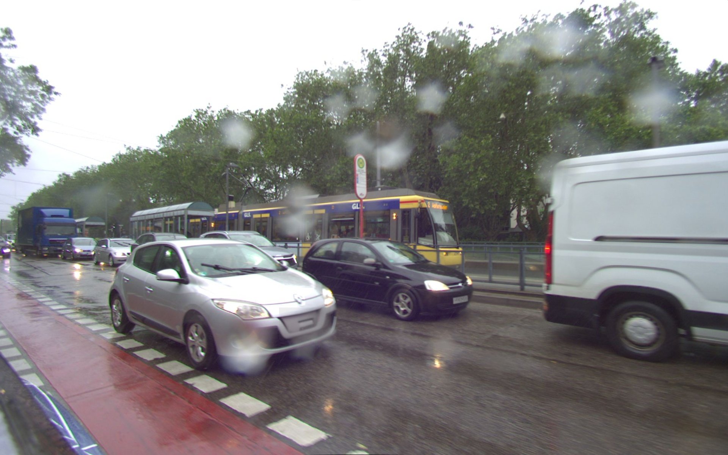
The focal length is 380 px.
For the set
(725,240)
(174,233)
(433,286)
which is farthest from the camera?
(174,233)

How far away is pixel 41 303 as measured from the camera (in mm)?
9207

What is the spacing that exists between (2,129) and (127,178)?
4729 cm

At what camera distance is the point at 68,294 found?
34.5 feet

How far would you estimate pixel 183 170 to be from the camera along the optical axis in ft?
184

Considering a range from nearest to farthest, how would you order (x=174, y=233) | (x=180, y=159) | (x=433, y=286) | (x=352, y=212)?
(x=433, y=286), (x=352, y=212), (x=174, y=233), (x=180, y=159)

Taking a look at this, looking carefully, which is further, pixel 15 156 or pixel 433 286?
pixel 15 156

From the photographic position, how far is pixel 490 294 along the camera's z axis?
28.4 feet

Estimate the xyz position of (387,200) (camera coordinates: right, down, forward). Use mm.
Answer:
(1132, -977, 14890)

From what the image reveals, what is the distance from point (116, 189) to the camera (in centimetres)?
7806

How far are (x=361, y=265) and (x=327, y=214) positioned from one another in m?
8.97

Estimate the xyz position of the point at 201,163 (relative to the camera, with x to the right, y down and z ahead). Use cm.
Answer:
(-2198, -851, 5284)

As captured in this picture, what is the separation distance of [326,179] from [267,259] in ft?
116

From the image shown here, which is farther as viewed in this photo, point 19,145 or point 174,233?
point 19,145

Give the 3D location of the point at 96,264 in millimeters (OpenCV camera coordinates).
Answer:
(-14045, 1990, 20289)

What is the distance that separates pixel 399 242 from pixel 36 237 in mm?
30429

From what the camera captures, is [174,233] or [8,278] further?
[174,233]

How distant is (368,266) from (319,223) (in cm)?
1040

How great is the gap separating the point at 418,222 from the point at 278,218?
24.0 feet

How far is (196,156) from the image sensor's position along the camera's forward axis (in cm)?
4975

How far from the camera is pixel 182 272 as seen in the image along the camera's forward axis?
5.25m

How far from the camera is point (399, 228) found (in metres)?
14.2

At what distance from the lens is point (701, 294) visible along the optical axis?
13.1 ft
